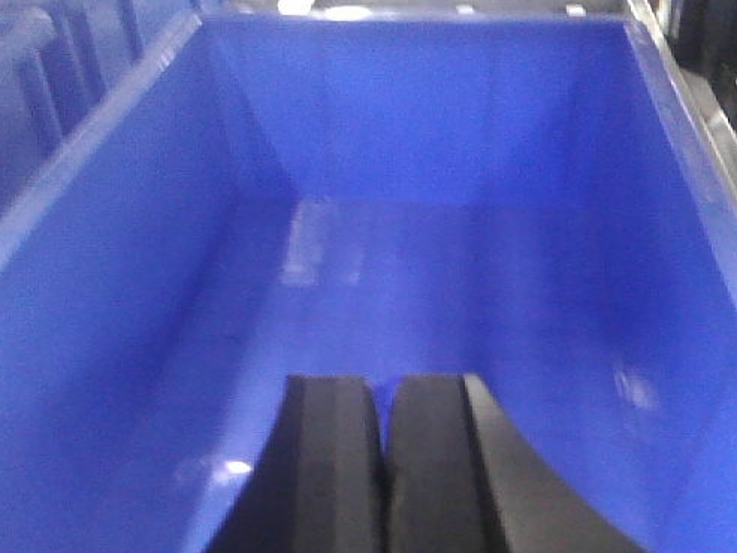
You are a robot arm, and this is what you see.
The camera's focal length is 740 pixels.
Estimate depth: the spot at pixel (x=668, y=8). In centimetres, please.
Approximately 82.5 centimetres.

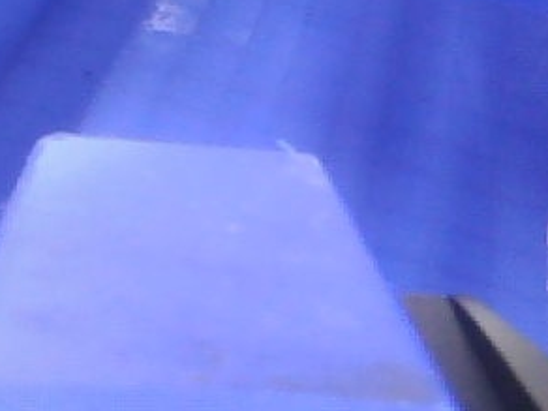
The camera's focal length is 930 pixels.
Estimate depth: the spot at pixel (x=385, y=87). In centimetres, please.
Approximately 54.5 centimetres.

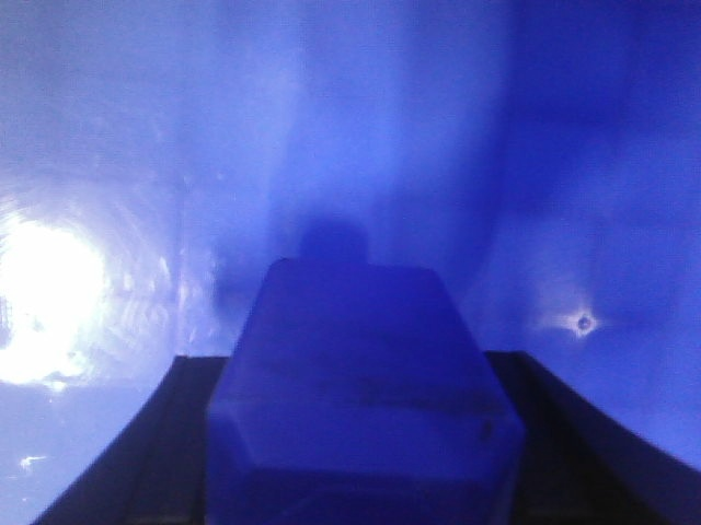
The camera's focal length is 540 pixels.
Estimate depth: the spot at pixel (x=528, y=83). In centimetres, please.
Approximately 14.7 centimetres.

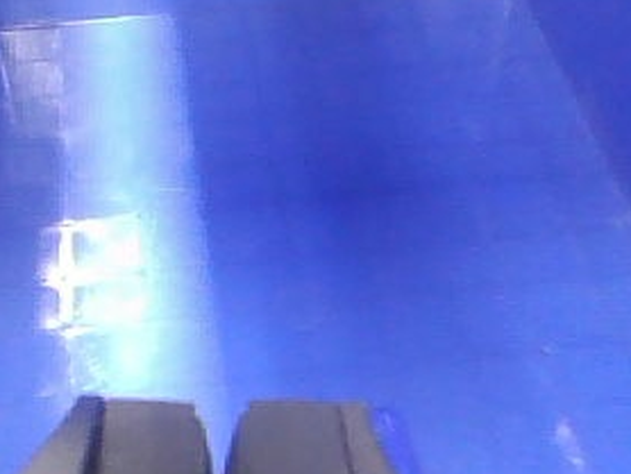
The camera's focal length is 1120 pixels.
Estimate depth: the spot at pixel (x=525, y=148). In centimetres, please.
Approximately 53.0 centimetres.

